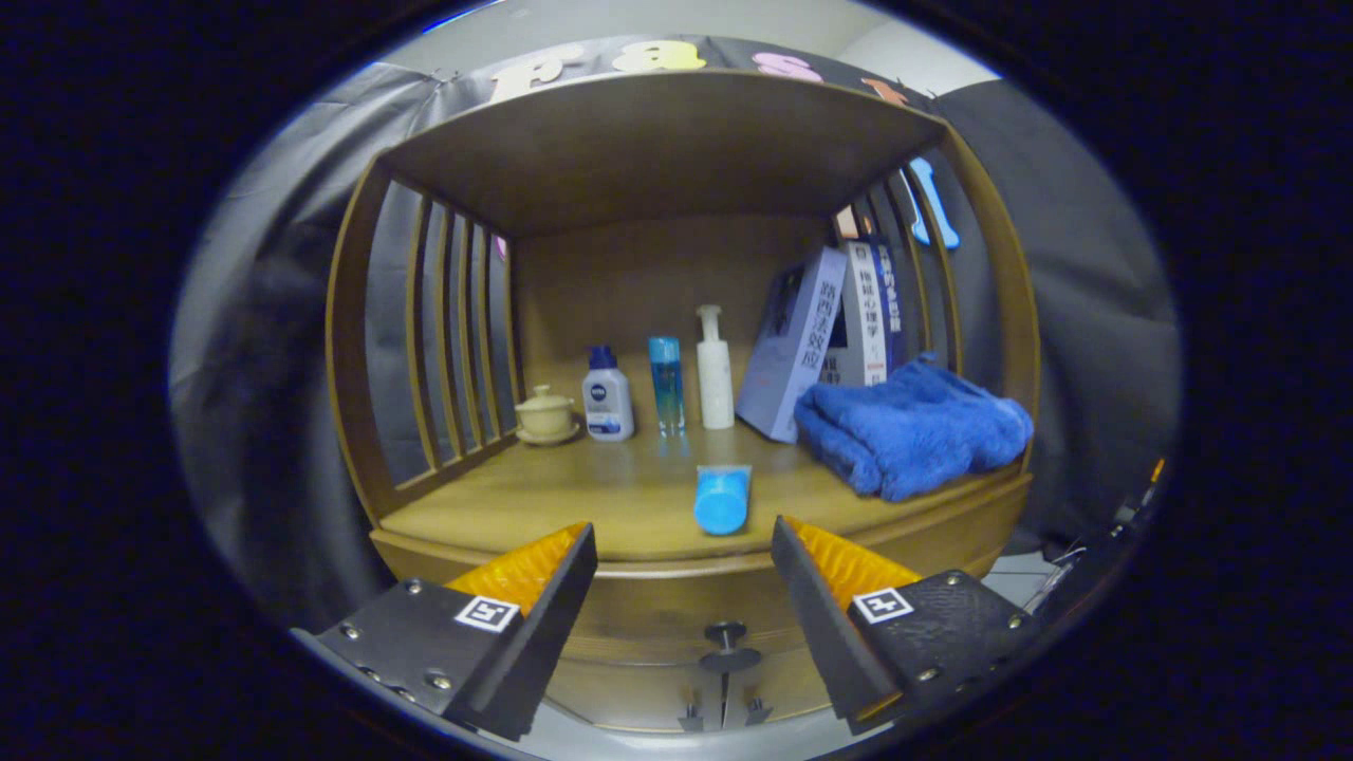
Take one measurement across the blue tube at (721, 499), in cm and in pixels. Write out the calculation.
True size ≈ 3.0 cm
Opposite edges: (695, 499), (749, 501)
Size in pixels = √((749 - 695)² + (501 - 499)²) = 54 px
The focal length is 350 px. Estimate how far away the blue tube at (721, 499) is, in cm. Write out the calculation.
Distance from the camera = focal length × true size / size in pixels = 350 × 3.0 / 54 = 19.4 cm
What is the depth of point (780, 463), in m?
0.308
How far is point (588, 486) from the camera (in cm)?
28.7
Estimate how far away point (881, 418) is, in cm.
21.9
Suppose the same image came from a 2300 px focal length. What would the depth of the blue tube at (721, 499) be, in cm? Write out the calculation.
Distance from the camera = focal length × true size / size in pixels = 2300 × 3.0 / 54 = 127.8 cm
